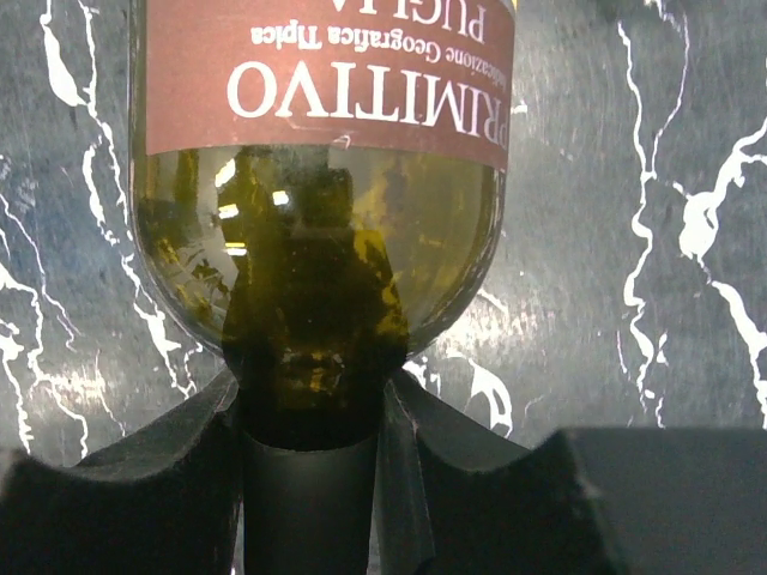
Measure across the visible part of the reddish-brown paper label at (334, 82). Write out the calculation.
True span ≈ 5.9 cm
Edges: (148, 80), (510, 85)
Span in the image = √((510 - 148)² + (85 - 80)²) = 362 px
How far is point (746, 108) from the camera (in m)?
0.162
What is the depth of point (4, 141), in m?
0.192
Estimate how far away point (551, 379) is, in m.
0.187
